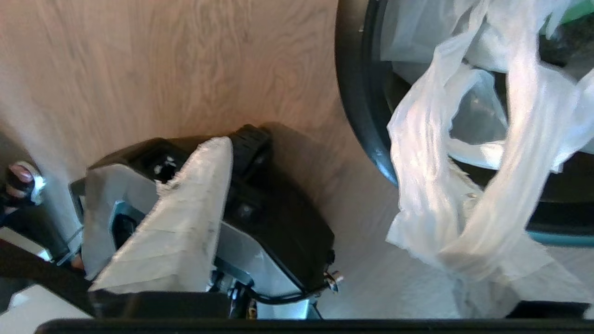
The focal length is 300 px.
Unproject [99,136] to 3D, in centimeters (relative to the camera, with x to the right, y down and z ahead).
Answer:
(-58.0, -9.7, 87.1)

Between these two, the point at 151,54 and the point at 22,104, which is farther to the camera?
the point at 22,104

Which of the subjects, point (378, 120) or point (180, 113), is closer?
point (378, 120)

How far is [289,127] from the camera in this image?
23.47 inches

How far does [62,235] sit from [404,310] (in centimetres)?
157.8

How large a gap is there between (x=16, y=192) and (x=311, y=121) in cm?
126.9

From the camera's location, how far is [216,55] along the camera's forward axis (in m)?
0.569

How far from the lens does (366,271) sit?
2.457 ft

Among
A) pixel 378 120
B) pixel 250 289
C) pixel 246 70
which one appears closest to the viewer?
pixel 378 120

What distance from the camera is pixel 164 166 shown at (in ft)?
1.479

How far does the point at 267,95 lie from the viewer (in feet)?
1.887

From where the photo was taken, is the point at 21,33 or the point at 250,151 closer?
the point at 250,151

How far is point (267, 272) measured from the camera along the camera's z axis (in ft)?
1.447

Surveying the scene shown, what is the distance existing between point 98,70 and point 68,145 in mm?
401

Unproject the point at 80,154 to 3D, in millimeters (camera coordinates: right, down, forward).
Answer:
(-710, -51, 969)

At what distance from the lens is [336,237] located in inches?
28.35

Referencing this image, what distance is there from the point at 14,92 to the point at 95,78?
410 millimetres

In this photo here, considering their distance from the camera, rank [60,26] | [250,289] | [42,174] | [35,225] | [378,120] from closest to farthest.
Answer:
[378,120] → [250,289] → [60,26] → [42,174] → [35,225]

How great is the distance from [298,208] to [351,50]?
43.9cm

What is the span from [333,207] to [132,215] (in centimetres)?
39.5

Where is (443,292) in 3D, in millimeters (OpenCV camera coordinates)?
(338, 283, 687)

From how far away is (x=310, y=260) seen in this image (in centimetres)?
48.3

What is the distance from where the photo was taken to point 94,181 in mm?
480
